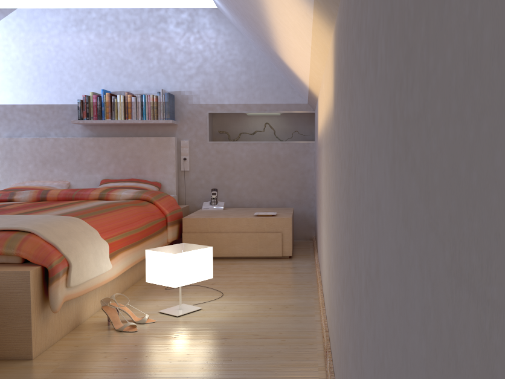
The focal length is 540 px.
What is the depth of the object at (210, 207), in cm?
492.2
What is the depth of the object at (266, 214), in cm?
437.7
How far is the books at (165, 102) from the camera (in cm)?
497.4
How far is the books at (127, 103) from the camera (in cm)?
496.7
